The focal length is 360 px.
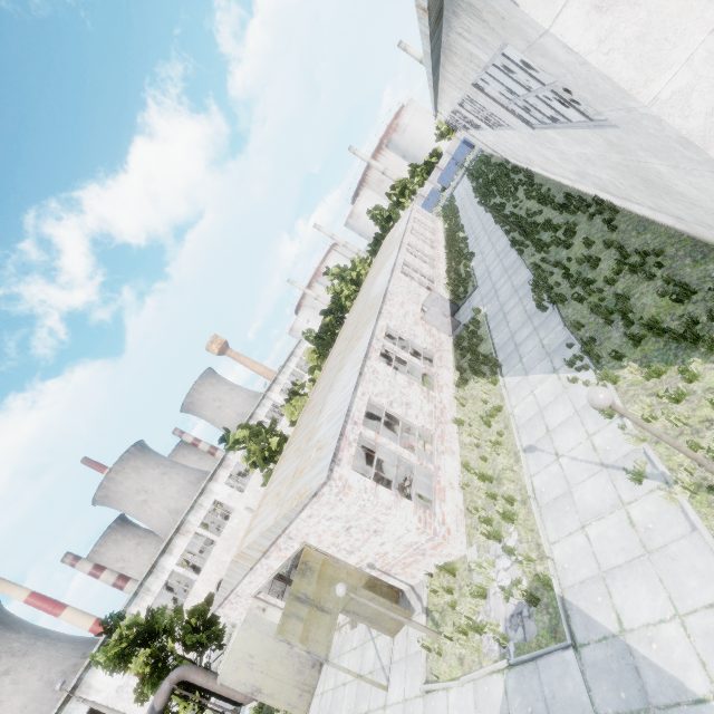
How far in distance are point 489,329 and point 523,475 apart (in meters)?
8.84

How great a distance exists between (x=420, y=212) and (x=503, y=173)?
55.3 feet

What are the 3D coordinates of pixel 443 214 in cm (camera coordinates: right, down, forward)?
(1220, -2007, 5038)

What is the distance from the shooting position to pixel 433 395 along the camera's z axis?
1633cm

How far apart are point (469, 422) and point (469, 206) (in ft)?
105

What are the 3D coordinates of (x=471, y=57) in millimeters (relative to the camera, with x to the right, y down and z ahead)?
(2200, -5762, 6867)

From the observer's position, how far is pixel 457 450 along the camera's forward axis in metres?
14.3

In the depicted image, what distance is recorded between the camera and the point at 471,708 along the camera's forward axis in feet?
26.5

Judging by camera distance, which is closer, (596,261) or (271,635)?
(596,261)

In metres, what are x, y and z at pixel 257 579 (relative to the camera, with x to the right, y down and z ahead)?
(-4.02, 8.96, 14.38)

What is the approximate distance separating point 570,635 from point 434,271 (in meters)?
27.1

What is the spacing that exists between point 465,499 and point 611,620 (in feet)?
19.3

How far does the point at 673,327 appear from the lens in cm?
852

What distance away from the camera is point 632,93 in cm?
392

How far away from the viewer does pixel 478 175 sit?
43.0 metres

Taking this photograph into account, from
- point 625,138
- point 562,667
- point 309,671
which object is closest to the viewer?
point 625,138

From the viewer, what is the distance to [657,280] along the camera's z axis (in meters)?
9.70

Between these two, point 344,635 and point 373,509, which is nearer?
point 373,509

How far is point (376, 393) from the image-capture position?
1433cm

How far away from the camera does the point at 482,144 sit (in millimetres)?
35094

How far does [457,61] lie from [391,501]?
37.4ft

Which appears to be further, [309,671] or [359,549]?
[309,671]

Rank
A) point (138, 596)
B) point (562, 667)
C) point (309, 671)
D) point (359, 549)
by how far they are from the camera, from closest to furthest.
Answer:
point (562, 667), point (359, 549), point (309, 671), point (138, 596)
